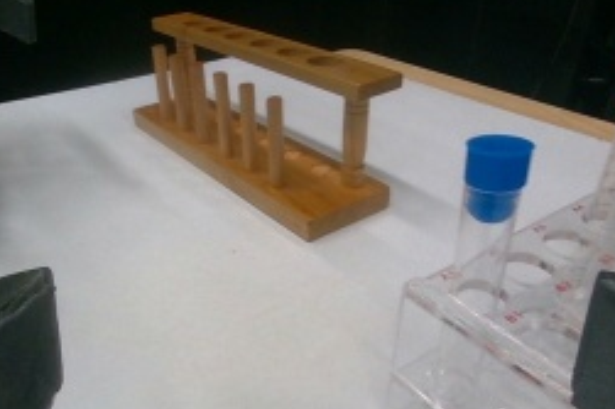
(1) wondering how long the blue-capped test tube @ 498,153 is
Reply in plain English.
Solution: Roughly 51mm.
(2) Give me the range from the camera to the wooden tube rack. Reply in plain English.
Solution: I'd estimate 331mm.
